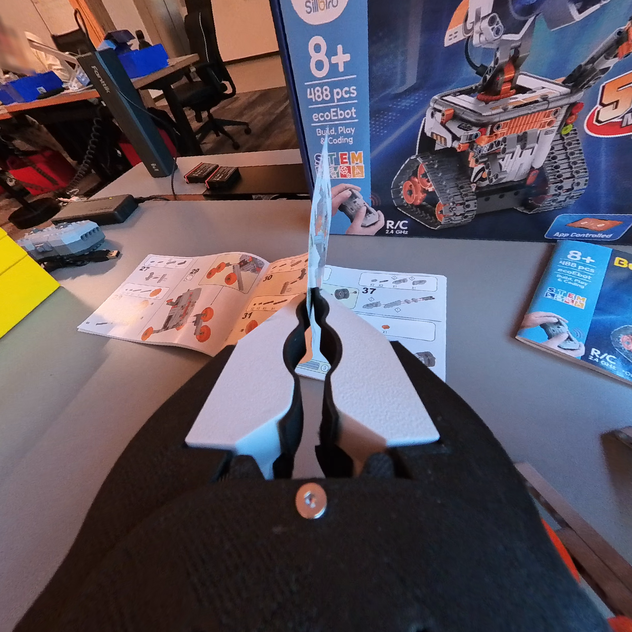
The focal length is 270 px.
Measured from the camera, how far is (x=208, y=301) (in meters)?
0.26

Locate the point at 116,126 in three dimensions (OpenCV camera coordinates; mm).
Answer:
(-1865, -1764, 2473)

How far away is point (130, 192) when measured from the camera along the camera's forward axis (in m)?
0.51

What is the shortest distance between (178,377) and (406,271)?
0.759ft

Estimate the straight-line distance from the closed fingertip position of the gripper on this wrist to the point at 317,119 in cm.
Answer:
16.9

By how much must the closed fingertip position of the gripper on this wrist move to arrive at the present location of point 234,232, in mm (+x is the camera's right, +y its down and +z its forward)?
(-108, -100, 206)

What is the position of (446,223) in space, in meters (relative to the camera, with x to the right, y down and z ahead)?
(0.130, -0.092, 0.262)

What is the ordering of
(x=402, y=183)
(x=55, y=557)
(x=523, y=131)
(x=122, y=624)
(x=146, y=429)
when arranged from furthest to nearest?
(x=402, y=183) > (x=523, y=131) > (x=55, y=557) > (x=146, y=429) > (x=122, y=624)

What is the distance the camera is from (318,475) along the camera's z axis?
16.7 centimetres

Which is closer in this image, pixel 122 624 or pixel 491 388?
pixel 122 624

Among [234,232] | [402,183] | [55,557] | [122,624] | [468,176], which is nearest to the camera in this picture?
[122,624]

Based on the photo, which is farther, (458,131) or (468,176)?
(468,176)

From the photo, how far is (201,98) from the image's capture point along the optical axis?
235.2 centimetres

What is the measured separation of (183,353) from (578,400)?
0.30 meters

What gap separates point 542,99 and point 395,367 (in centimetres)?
22.0

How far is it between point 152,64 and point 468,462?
2491 millimetres

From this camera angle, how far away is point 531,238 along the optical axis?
0.25m

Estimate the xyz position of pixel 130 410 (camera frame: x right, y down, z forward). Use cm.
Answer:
(-15.3, 7.8, 21.8)

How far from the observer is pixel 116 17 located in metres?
4.21

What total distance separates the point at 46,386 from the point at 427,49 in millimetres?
413

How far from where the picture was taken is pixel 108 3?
4081 millimetres

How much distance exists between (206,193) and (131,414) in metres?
0.37

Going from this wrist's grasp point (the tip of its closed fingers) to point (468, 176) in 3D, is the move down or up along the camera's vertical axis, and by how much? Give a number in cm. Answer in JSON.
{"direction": "up", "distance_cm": 10.4}

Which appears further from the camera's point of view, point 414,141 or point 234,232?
point 234,232

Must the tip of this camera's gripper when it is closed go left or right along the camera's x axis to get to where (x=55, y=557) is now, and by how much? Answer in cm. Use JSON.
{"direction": "left", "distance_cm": 15.9}

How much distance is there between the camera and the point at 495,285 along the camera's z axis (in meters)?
0.23

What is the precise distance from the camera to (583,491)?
0.461ft
